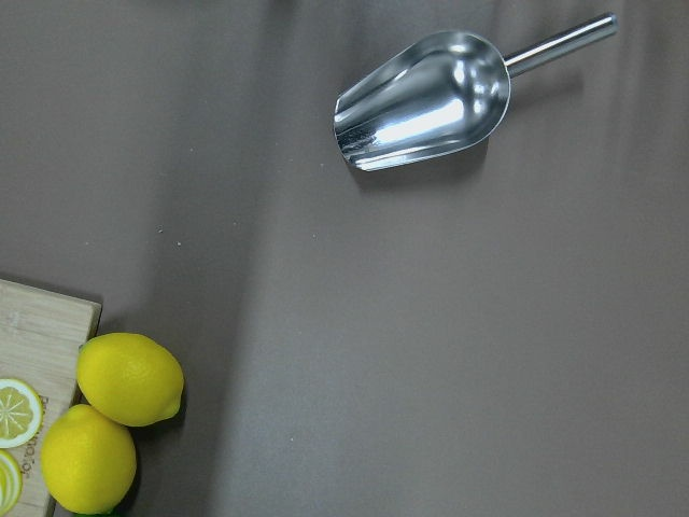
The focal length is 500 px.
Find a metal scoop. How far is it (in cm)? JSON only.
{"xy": [436, 99], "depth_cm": 42.4}
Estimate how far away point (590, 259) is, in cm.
45.0
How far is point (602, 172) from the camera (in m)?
0.451
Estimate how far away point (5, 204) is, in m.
0.434
